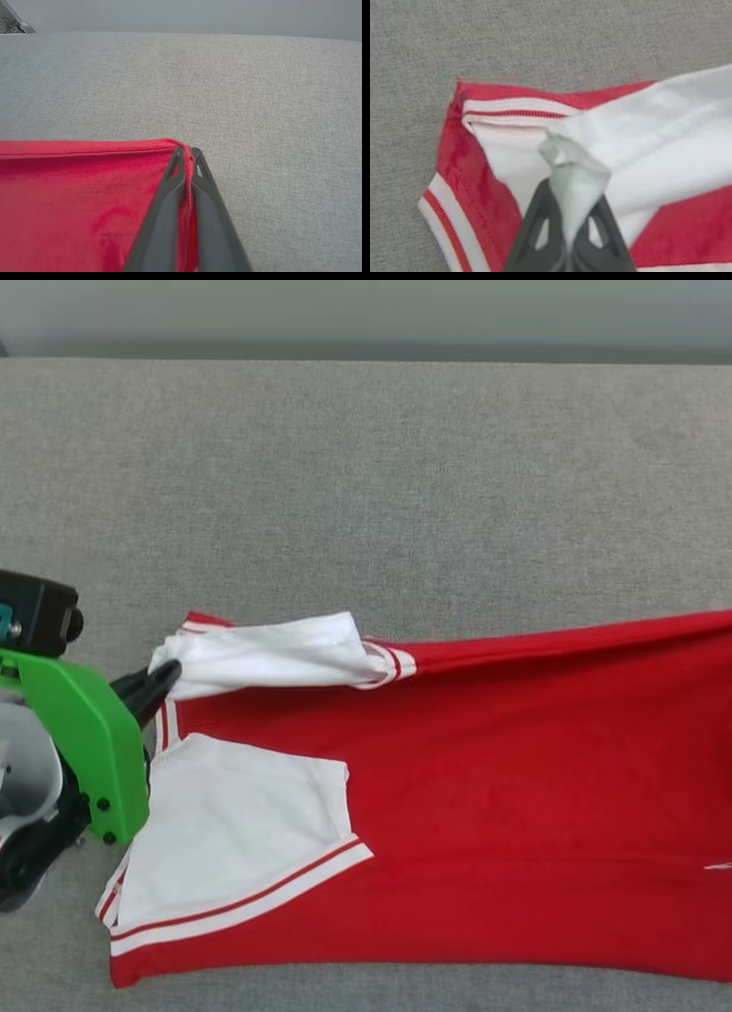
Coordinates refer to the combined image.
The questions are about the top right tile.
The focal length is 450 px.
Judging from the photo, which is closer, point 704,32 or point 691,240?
point 691,240

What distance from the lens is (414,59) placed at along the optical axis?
0.713ft

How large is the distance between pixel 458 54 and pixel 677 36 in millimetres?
117

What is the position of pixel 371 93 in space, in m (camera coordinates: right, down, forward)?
(-0.082, -0.019, 0.207)

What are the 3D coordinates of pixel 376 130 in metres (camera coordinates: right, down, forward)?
(-0.077, -0.002, 0.201)

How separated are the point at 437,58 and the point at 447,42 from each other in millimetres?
11

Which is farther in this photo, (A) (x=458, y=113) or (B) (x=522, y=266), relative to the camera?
(A) (x=458, y=113)

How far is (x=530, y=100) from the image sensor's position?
0.21m

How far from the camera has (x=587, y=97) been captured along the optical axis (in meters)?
0.22

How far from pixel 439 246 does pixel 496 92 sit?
7.4cm

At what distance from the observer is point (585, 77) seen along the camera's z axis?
9.00 inches

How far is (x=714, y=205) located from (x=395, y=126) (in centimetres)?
15.1

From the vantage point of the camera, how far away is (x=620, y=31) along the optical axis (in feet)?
0.80

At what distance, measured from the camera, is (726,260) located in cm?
20.4

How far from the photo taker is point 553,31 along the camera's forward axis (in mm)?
236

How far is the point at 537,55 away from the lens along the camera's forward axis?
22.9cm
